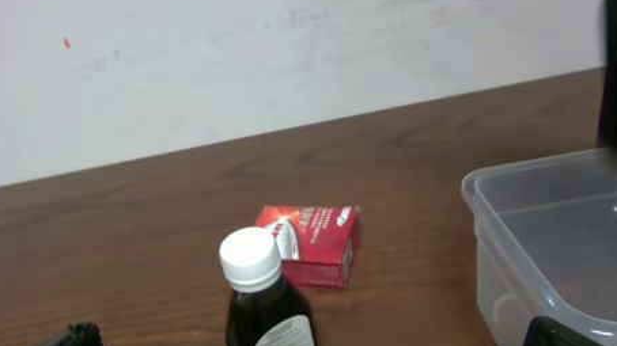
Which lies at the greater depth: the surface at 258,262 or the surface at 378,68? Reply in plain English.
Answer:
I think the surface at 378,68.
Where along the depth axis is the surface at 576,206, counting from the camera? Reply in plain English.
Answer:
I'd say 0.273 metres.
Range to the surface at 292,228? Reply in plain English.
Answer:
Roughly 0.356 metres.
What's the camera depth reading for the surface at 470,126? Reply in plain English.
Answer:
The depth is 0.539 metres.
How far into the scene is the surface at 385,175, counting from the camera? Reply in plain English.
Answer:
It's roughly 0.472 metres from the lens.
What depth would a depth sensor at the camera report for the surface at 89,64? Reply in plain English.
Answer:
Approximately 0.536 metres.
